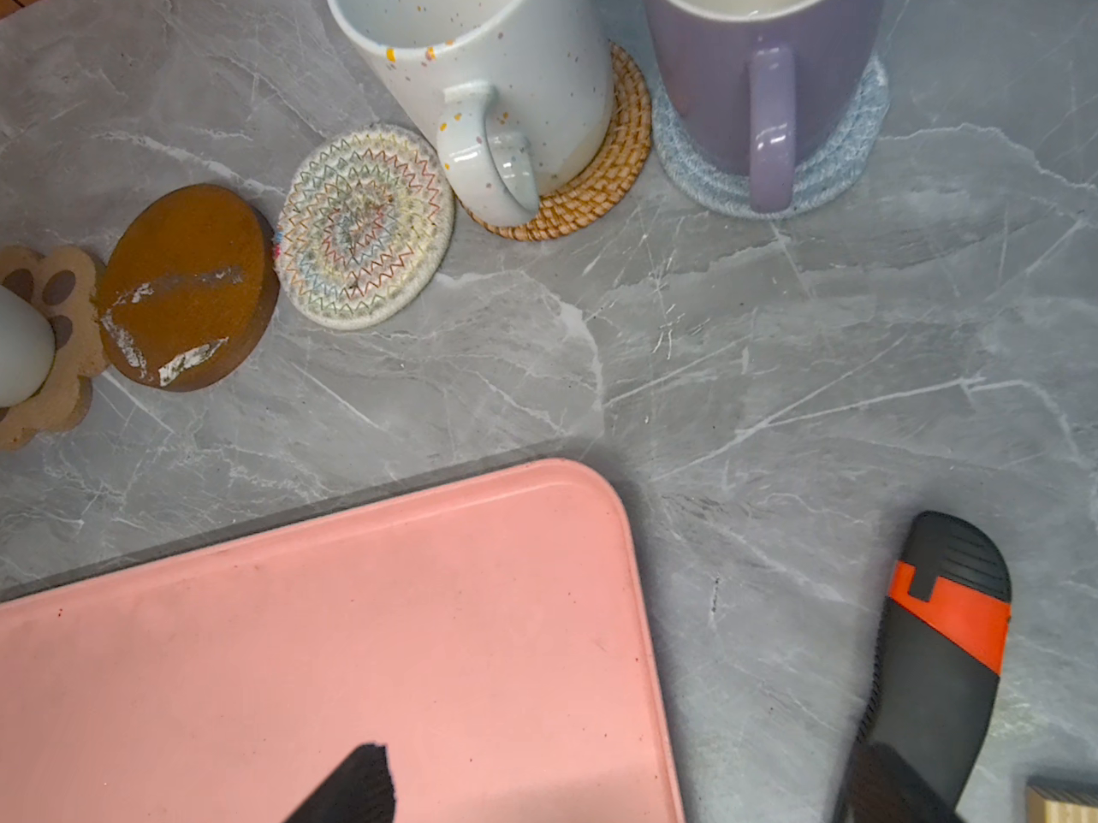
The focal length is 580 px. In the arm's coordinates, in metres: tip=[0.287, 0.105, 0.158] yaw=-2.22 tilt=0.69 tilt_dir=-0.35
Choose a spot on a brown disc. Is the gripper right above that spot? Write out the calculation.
Brown disc: at (185, 287)
Where the gripper would land: (710, 646)
Offset right in the picture ≈ -0.275 m
Offset up in the picture ≈ 0.170 m
Picture right, in the arm's axes = (cos(yaw), sin(yaw)) = (cos(-2.22), sin(-2.22)) = (-0.605, -0.797)
Picture up, in the arm's axes = (-sin(yaw), cos(yaw)) = (0.797, -0.605)
Move = offset right * picture right + offset up * picture up = -0.275 * (-0.605, -0.797) + 0.170 * (0.797, -0.605) = (0.302, 0.116) m
New position = tip + move = (0.287, 0.105) + (0.302, 0.116) = (0.589, 0.221) m
Length of the move = sqrt(0.302^2 + 0.116^2) = 0.324 m
Lined up (within 0.02 m)? 0.324 >= 0.02, so no
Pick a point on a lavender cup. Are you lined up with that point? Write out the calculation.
Lavender cup: at (762, 17)
Where the gripper would land: (710, 646)
Offset right in the picture ≈ 0.031 m
Offset up in the picture ≈ 0.181 m
Picture right, in the arm's axes = (cos(yaw), sin(yaw)) = (cos(-2.22), sin(-2.22)) = (-0.605, -0.797)
Picture up, in the arm's axes = (-sin(yaw), cos(yaw)) = (0.797, -0.605)
Move = offset right * picture right + offset up * picture up = 0.031 * (-0.605, -0.797) + 0.181 * (0.797, -0.605) = (0.126, -0.134) m
New position = tip + move = (0.287, 0.105) + (0.126, -0.134) = (0.413, -0.029) m
Length of the move = sqrt(0.126^2 + (-0.134)^2) = 0.184 m
Lined up (within 0.02 m)? 0.184 >= 0.02, so no
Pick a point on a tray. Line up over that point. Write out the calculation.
Tray: at (151, 701)
Where the gripper would land: (710, 646)
Offset right in the picture ≈ -0.274 m
Offset up in the picture ≈ -0.030 m
Picture right, in the arm's axes = (cos(yaw), sin(yaw)) = (cos(-2.22), sin(-2.22)) = (-0.605, -0.797)
Picture up, in the arm's axes = (-sin(yaw), cos(yaw)) = (0.797, -0.605)
Move = offset right * picture right + offset up * picture up = -0.274 * (-0.605, -0.797) + (-0.030) * (0.797, -0.605) = (0.142, 0.237) m
New position = tip + move = (0.287, 0.105) + (0.142, 0.237) = (0.429, 0.342) m
Length of the move = sqrt(0.142^2 + 0.237^2) = 0.276 m
Lined up already (within 0.02 m)? 0.276 >= 0.02, so no
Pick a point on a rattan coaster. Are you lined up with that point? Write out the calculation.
Rattan coaster: at (590, 195)
Where the gripper would land: (710, 646)
Offset right in the picture ≈ -0.049 m
Offset up in the picture ≈ 0.192 m
Picture right, in the arm's axes = (cos(yaw), sin(yaw)) = (cos(-2.22), sin(-2.22)) = (-0.605, -0.797)
Picture up, in the arm's axes = (-sin(yaw), cos(yaw)) = (0.797, -0.605)
Move = offset right * picture right + offset up * picture up = -0.049 * (-0.605, -0.797) + 0.192 * (0.797, -0.605) = (0.183, -0.077) m
New position = tip + move = (0.287, 0.105) + (0.183, -0.077) = (0.470, 0.028) m
Length of the move = sqrt(0.183^2 + (-0.077)^2) = 0.199 m
Lined up (within 0.02 m)? 0.199 >= 0.02, so no
